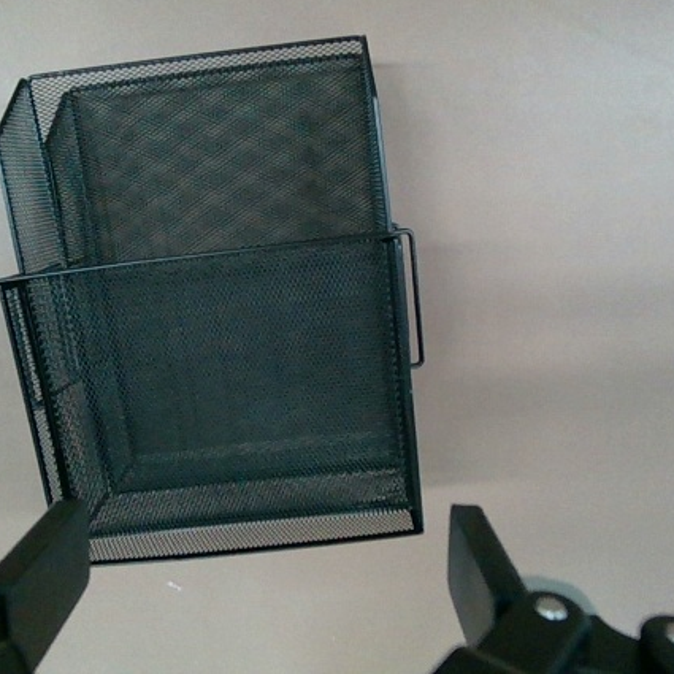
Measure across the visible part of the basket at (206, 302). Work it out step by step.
True size ≈ 37.4 cm
Opposite edges: (183, 59), (238, 549)
Size in pixels = √((238 − 183)² + (549 − 59)²) = 493 px
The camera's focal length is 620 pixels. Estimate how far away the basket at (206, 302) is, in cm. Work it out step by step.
Distance = focal length × true size ÷ size in pixels = 620 × 37.4 ÷ 493 = 47.0 cm
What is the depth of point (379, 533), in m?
0.402
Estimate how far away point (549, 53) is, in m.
0.486
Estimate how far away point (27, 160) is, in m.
0.420
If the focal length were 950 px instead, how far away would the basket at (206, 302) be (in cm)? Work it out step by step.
Distance = focal length × true size ÷ size in pixels = 950 × 37.4 ÷ 493 = 72.1 cm
